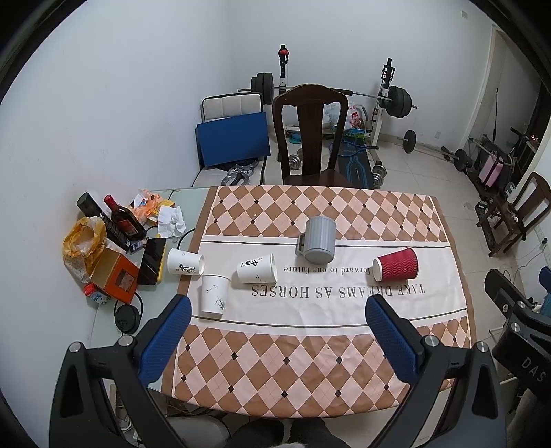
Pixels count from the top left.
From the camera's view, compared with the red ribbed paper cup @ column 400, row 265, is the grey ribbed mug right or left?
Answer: Left.
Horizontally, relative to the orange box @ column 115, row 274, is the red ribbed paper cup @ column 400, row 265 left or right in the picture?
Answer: Right.
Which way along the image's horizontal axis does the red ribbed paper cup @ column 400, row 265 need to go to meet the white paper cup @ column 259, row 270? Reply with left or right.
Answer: Left.
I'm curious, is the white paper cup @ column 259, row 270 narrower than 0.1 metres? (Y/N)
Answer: Y.
